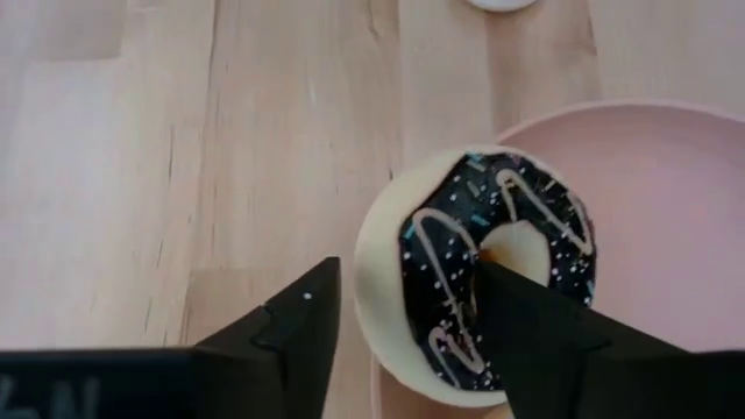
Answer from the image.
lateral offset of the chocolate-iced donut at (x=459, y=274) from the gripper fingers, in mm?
right by 12 mm
